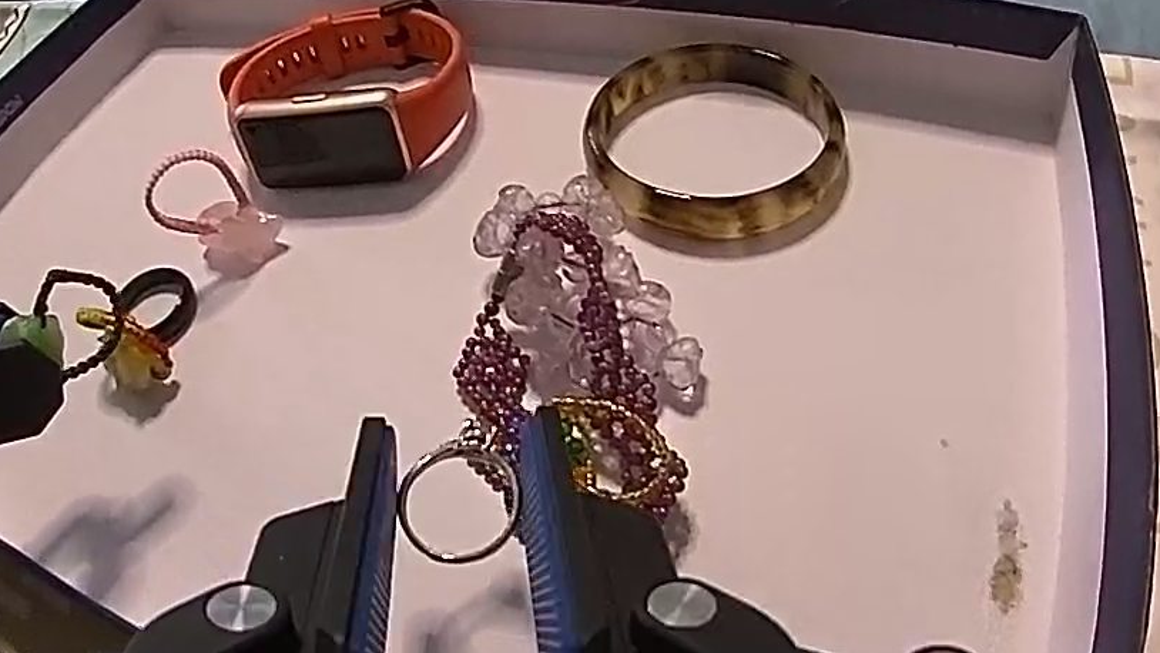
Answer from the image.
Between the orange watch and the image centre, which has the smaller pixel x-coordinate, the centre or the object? the object
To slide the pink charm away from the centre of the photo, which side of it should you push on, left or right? right
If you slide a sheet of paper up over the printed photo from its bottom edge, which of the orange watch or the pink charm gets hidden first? the pink charm
